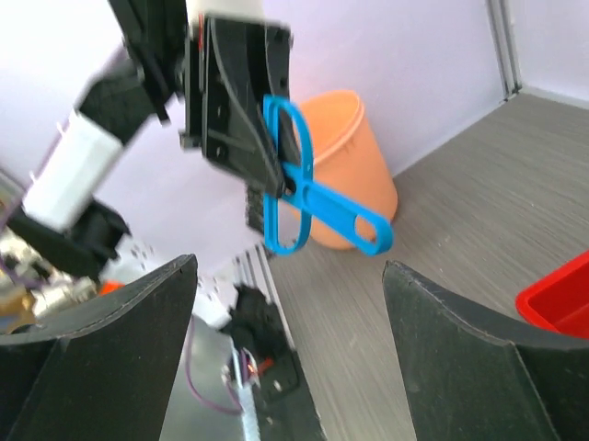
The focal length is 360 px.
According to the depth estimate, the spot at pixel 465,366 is 7.8 centimetres from the camera.
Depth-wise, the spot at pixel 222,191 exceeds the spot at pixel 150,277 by 72.7 centimetres.
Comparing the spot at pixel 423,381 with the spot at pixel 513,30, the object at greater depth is the spot at pixel 513,30.
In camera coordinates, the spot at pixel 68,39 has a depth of 62.4 centimetres.
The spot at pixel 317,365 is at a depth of 60.1 centimetres.
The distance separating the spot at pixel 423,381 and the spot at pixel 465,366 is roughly 2.9 centimetres.
